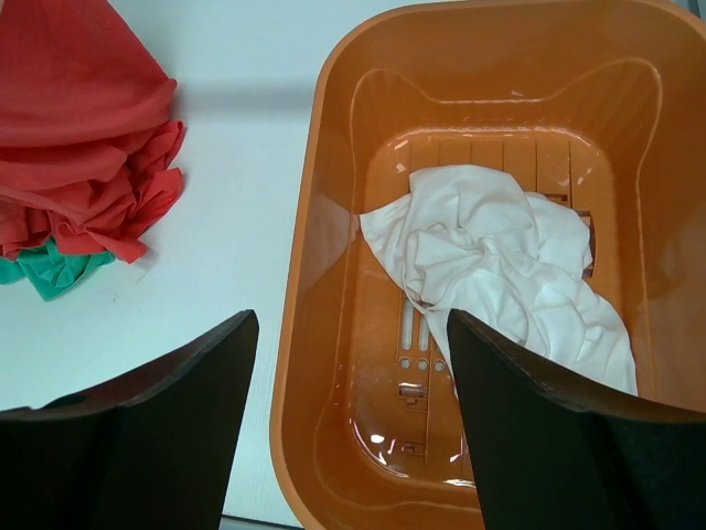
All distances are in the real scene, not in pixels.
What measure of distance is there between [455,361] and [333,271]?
0.228 meters

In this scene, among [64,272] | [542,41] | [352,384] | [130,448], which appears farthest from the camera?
[64,272]

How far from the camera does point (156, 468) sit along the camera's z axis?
0.077 meters

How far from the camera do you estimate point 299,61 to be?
1.798 ft

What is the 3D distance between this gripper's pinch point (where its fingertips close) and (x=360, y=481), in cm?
23.0

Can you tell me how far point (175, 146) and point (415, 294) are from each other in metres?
0.358

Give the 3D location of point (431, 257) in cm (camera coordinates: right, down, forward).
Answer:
(7.1, -1.2, 39.1)

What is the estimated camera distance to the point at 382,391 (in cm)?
40.2

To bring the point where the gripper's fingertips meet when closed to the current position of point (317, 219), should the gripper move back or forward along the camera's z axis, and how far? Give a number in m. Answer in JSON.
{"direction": "forward", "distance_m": 0.168}

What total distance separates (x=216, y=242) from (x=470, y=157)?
0.296 m

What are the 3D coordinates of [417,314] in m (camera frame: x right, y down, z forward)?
(0.061, 0.042, 0.417)

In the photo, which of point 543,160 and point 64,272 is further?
point 64,272

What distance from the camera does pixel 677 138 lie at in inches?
12.51

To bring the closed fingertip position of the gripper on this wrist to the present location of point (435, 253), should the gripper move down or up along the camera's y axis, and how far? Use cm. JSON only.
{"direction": "up", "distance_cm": 3.3}

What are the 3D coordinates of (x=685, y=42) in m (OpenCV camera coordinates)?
(0.232, -0.160, 0.299)

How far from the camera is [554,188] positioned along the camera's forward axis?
1.391 feet

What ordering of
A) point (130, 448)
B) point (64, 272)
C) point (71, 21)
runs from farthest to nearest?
point (64, 272) → point (71, 21) → point (130, 448)

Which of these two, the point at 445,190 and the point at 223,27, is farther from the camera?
the point at 223,27

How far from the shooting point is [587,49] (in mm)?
343

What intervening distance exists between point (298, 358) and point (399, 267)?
0.545ft

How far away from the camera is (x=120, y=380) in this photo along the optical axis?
8.9 cm

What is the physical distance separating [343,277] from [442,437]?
0.168m

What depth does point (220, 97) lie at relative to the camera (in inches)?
21.79

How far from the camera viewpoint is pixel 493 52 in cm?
35.9

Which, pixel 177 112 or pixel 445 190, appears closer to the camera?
pixel 445 190

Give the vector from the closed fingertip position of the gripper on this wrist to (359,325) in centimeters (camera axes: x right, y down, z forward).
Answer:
(0.6, 3.6, 27.3)

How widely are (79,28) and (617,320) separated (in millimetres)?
604
